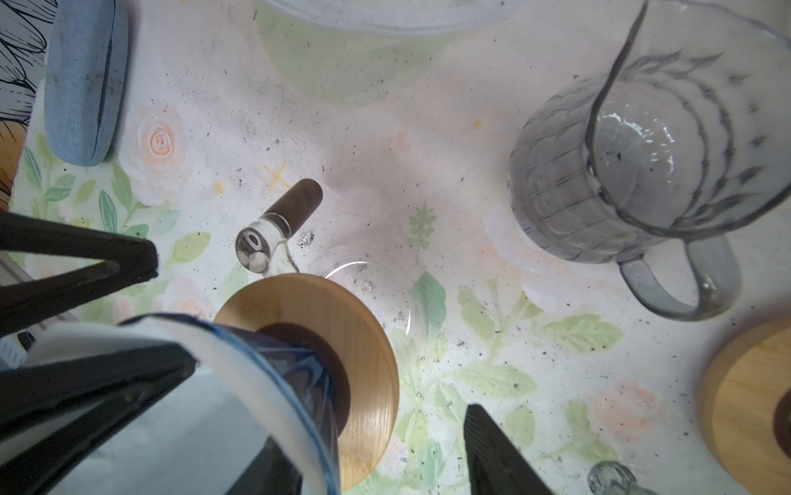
Applying a synthetic depth-of-field filter focused right near the lens, which would lose more detail, the white coffee filter at (x=256, y=364) or the dark handle at (x=300, y=201)?
the dark handle
To blur out the white coffee filter at (x=256, y=364) for privacy, which half of the image can stay sharp, left or right?
right
